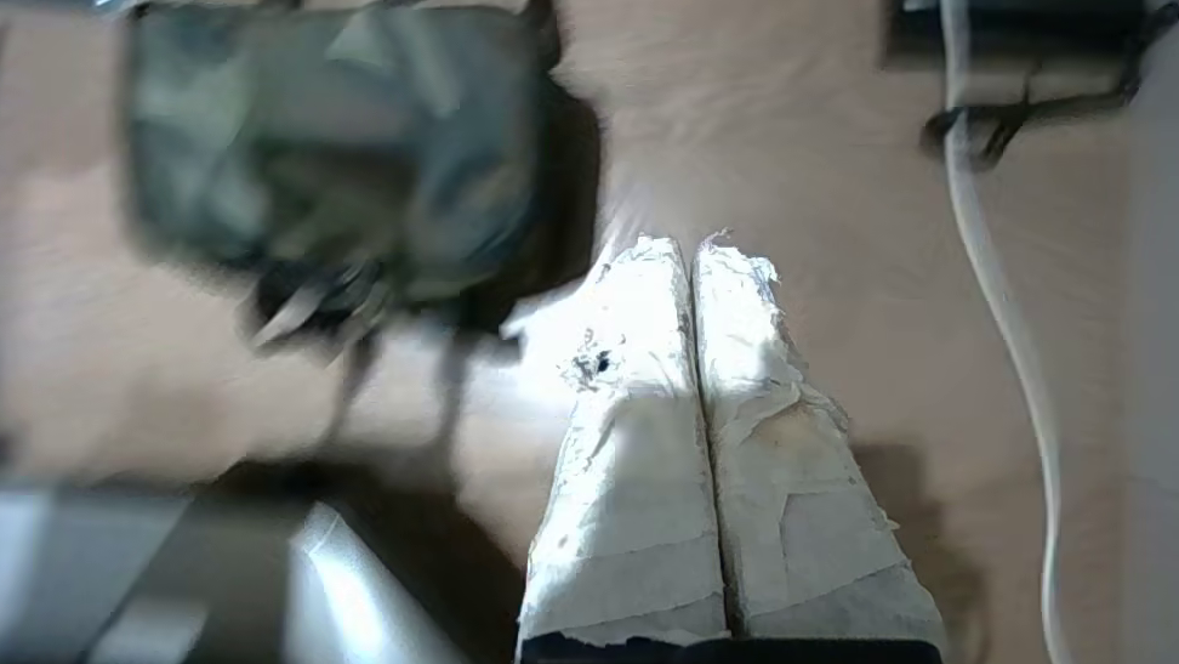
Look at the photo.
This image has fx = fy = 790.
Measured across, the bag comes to 31.1 centimetres.
